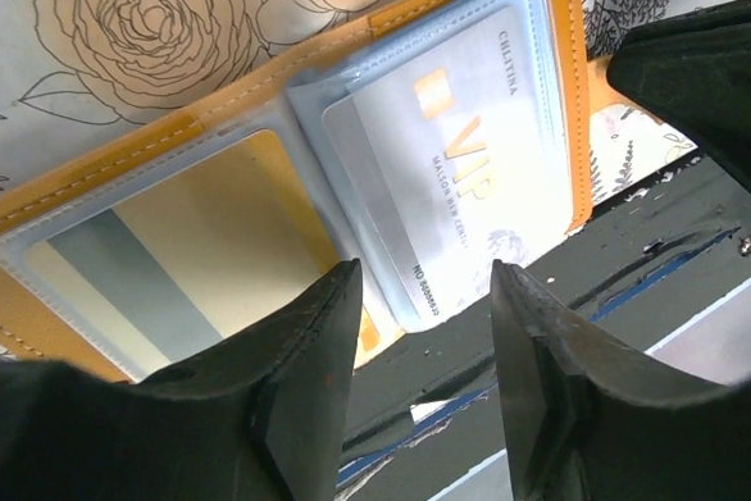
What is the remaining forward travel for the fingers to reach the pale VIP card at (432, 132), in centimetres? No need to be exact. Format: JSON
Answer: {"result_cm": 2}
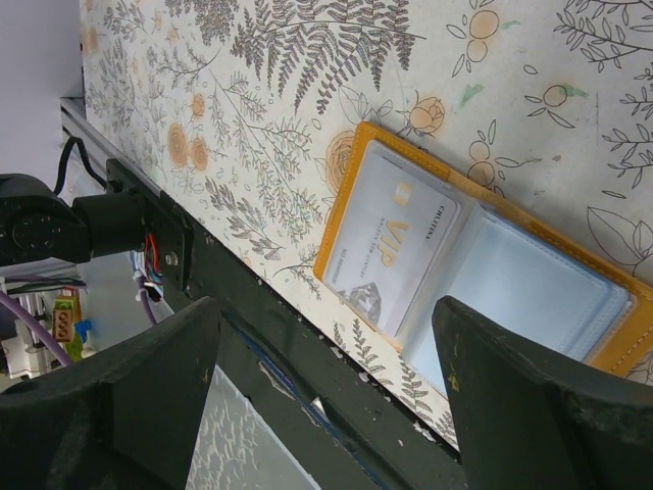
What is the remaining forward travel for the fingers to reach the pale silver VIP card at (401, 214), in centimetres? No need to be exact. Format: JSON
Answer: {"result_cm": 7}
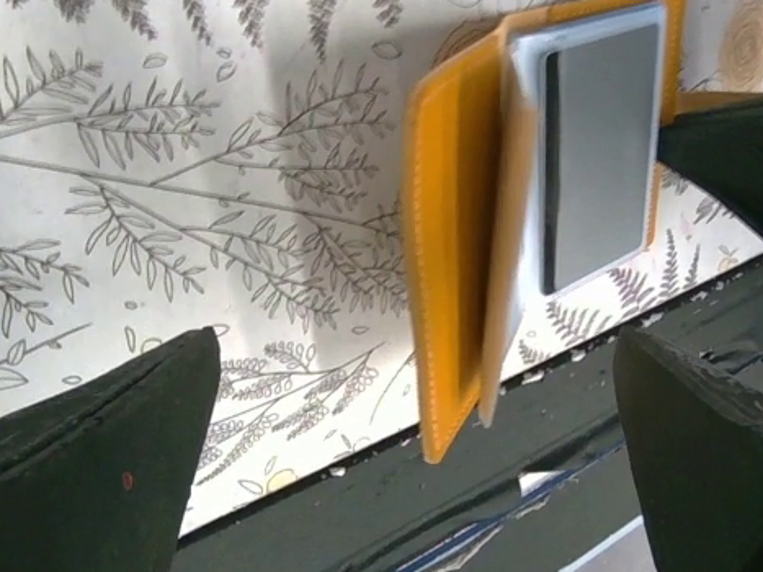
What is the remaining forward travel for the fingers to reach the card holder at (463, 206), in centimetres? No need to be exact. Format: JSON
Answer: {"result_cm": 5}
